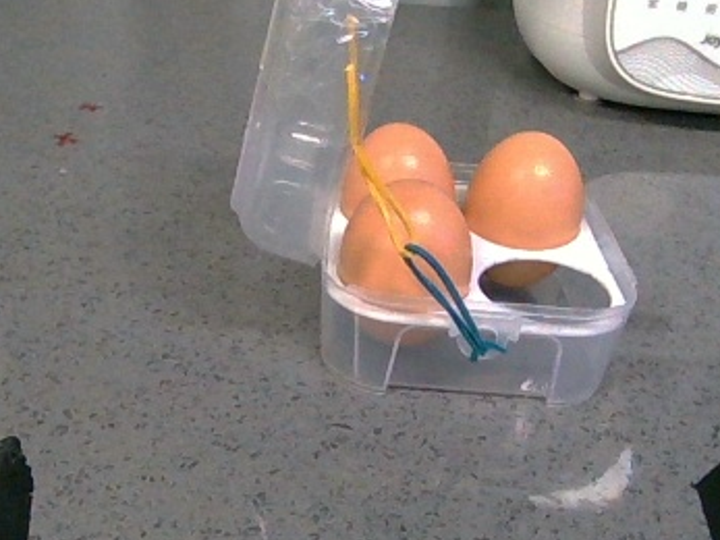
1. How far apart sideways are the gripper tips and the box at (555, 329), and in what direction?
2.7 inches right
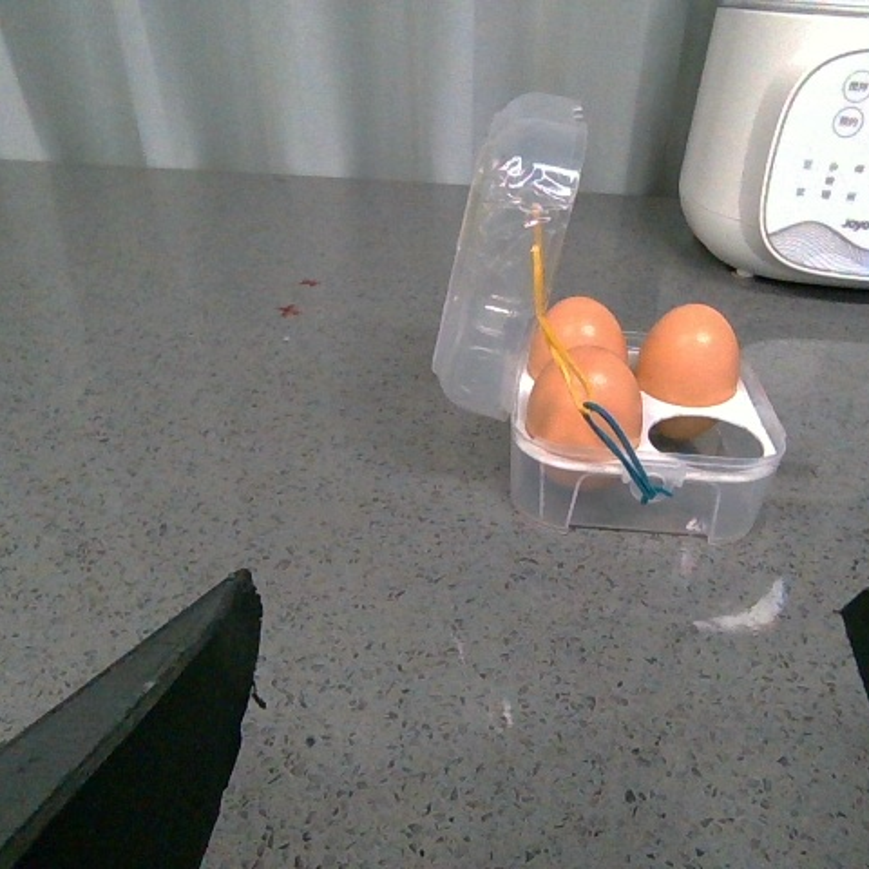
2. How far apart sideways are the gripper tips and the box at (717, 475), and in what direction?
2.7 inches right
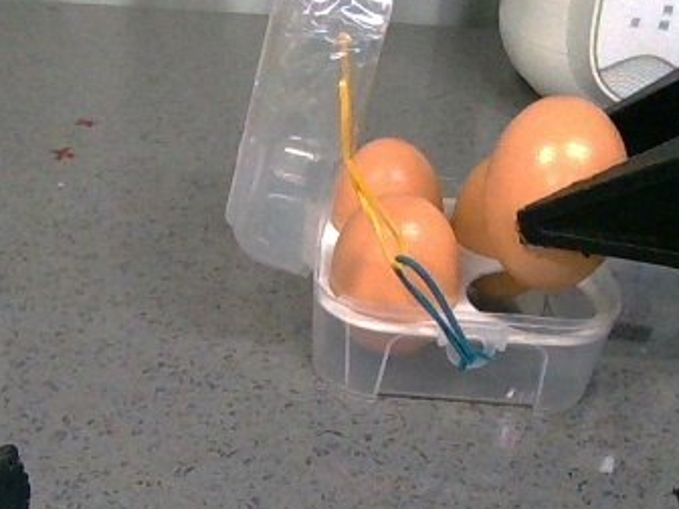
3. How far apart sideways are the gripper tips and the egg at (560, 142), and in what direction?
2.8 inches right
